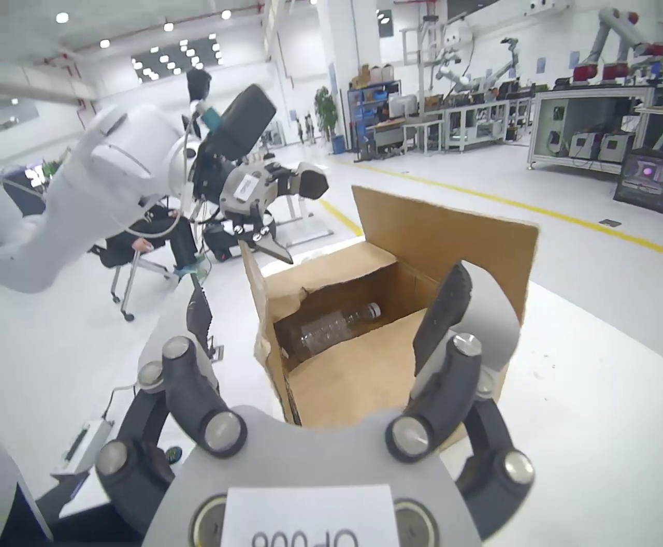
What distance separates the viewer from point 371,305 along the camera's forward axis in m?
0.497

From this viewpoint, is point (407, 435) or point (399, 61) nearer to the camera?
point (407, 435)

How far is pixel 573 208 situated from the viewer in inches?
76.45

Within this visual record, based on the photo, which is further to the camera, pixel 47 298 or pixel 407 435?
pixel 47 298

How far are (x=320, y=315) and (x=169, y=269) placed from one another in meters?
2.361

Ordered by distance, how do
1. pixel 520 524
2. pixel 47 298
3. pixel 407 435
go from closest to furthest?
pixel 407 435 → pixel 520 524 → pixel 47 298

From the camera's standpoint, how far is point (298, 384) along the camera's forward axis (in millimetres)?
269

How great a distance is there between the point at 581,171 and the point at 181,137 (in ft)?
13.245

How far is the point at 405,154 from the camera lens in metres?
5.125

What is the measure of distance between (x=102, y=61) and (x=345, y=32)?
206.94 inches

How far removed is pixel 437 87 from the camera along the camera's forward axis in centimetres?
503.1

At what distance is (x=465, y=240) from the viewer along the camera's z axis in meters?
0.261

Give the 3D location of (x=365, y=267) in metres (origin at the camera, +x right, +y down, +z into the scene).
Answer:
(0.072, 0.000, 0.405)

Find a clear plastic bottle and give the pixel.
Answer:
[332, 329]

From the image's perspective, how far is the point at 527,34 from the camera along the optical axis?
13.490 feet

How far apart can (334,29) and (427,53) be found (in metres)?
2.026

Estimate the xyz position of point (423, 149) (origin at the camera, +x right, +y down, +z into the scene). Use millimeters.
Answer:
(2144, -2468, 5058)

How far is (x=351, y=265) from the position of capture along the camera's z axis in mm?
418
